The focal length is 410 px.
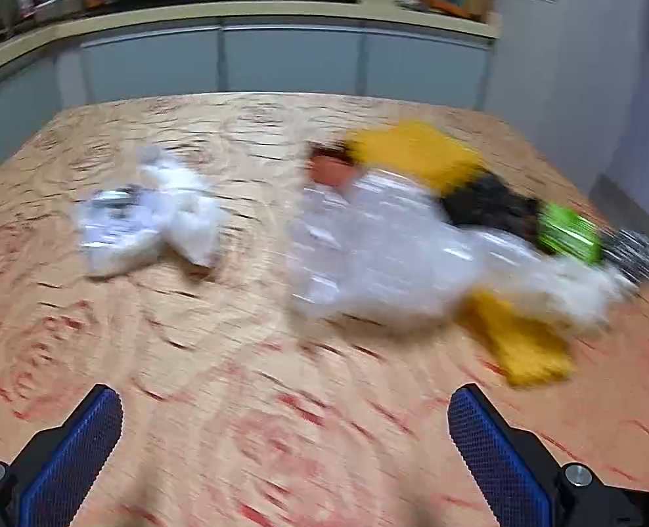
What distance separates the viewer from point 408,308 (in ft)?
0.629

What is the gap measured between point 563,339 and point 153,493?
0.220 metres

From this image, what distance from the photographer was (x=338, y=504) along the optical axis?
14.1 centimetres

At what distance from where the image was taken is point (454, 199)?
0.745 ft

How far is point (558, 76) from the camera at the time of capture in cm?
78.5

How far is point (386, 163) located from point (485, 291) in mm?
84

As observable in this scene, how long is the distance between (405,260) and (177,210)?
130 millimetres

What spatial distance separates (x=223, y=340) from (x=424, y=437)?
111 mm

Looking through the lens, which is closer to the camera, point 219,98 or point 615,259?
point 615,259

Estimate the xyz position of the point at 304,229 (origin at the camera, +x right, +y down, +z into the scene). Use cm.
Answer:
(-0.9, -1.6, 19.4)

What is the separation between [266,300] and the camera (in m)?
0.226

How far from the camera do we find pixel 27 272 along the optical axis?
22.2cm

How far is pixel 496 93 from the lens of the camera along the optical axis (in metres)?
1.013

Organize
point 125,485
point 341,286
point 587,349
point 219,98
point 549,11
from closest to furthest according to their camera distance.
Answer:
1. point 125,485
2. point 341,286
3. point 587,349
4. point 219,98
5. point 549,11

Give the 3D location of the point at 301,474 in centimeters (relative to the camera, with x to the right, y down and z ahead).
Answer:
(-0.8, 8.6, 15.1)

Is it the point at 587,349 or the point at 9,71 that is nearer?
the point at 587,349

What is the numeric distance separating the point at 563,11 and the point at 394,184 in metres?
0.915

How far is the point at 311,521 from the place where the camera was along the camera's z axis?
135 mm

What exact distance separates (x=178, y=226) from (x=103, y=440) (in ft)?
0.478

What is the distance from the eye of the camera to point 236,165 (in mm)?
347

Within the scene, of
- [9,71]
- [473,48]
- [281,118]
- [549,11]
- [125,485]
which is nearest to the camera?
[125,485]

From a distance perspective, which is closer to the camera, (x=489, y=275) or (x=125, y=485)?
(x=125, y=485)

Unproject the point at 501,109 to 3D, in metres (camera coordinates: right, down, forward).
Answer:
(0.506, -0.433, 1.008)
